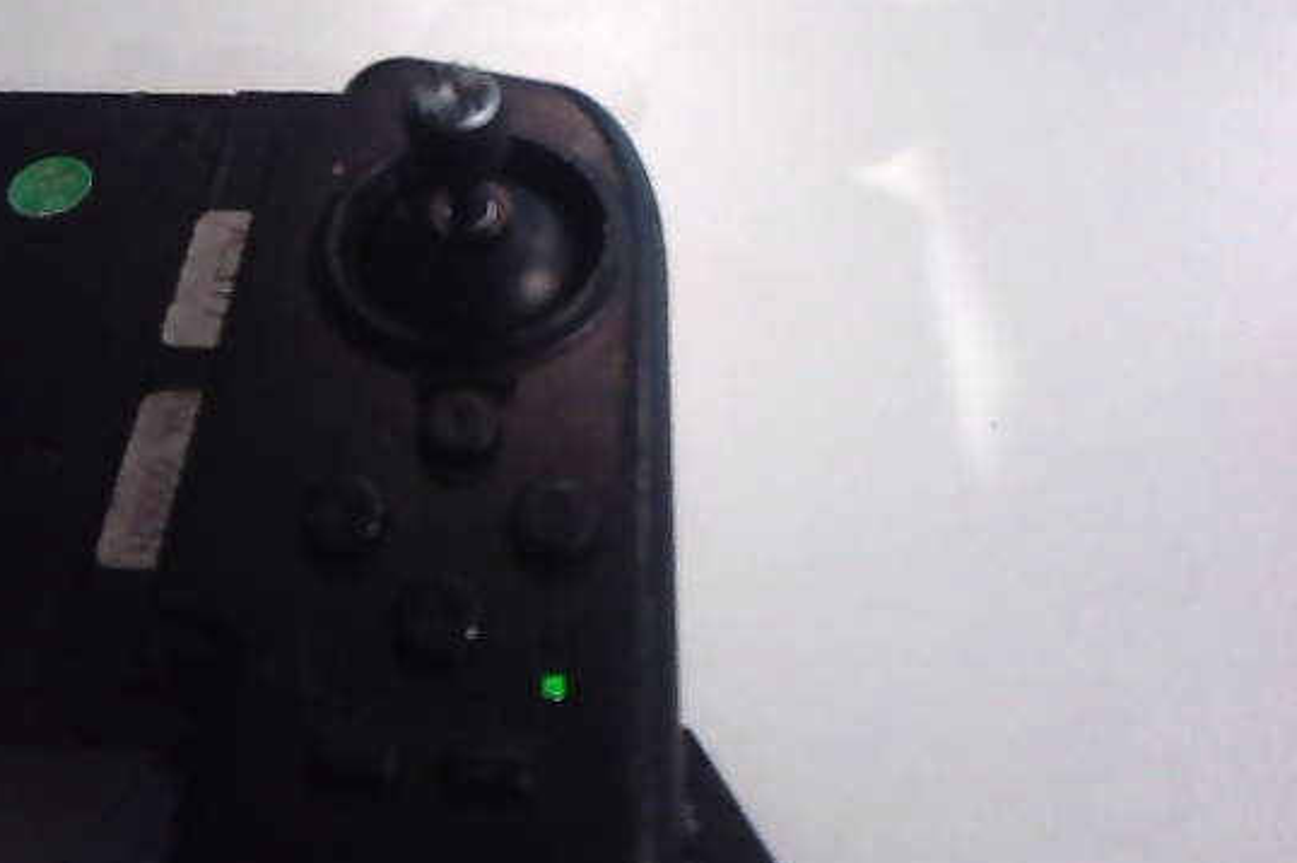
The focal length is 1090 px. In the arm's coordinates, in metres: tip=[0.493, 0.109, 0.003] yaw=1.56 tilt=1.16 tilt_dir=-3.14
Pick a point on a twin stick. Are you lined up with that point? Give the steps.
Twin stick: pixel (456, 112)
Spot straight below the gripper: (437, 743)
Error right in the image ≈ 0.003 m
Error up in the image ≈ 0.044 m
Image right, in the arm's axes = (cos(yaw), sin(yaw)) = (cos(1.56), sin(1.56)) = (0.011, 1.000)
Image up, in the arm's axes = (-sin(yaw), cos(yaw)) = (-1.000, 0.011)
Move = error right × image right + error up × image up = 0.003 × (0.011, 1.000) + 0.044 × (-1.000, 0.011) = (-0.044, 0.003) m
New position = tip + move = (0.493, 0.109) + (-0.044, 0.003) = (0.449, 0.112) m
Distance to move = √((-0.044)² + 0.003²) = 0.044 m
Lined up (within 0.02 m)? 0.044 ≥ 0.02, so no
